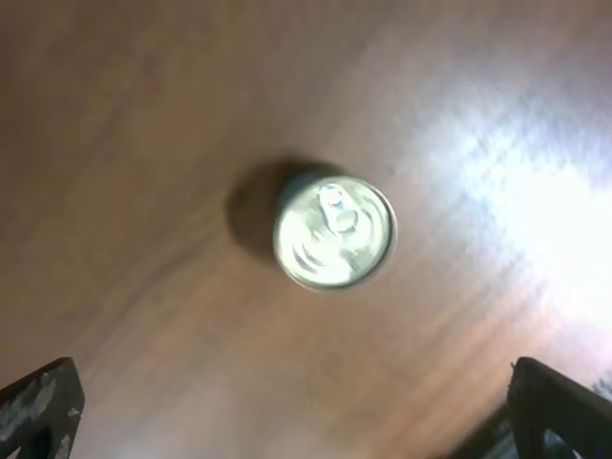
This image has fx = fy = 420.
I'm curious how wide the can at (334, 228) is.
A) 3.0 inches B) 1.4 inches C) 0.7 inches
A
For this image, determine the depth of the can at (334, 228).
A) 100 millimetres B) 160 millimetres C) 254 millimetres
C
